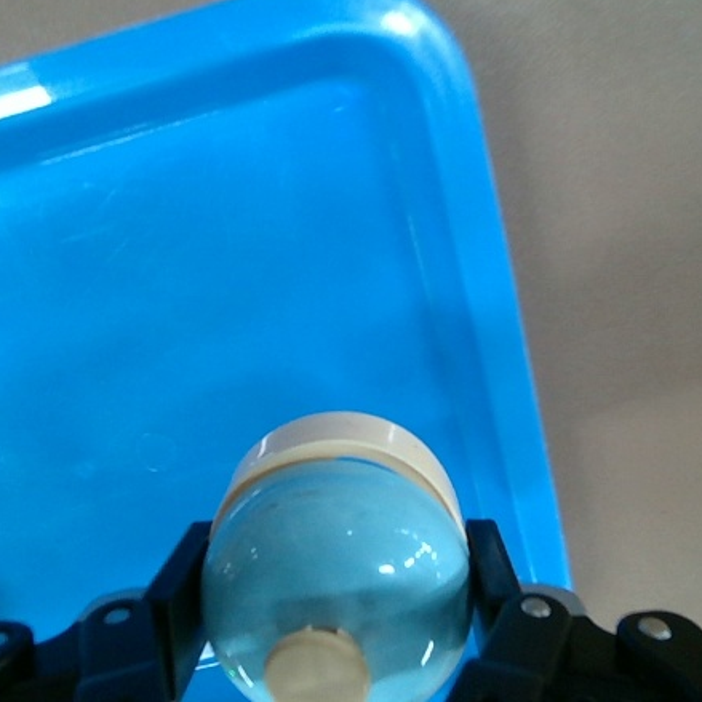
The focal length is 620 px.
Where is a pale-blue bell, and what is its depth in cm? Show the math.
Location: (335, 566)
Opposite edges: (205, 556), (469, 556)
Size in the image = 469 - 205 = 264 px
Real size ≈ 5.5 cm
Depth = focal length * real size / size in the image = 620 * 5.5 / 264 = 12.9 cm
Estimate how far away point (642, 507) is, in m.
0.25
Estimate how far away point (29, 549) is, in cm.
24.5
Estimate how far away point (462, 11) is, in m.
0.18
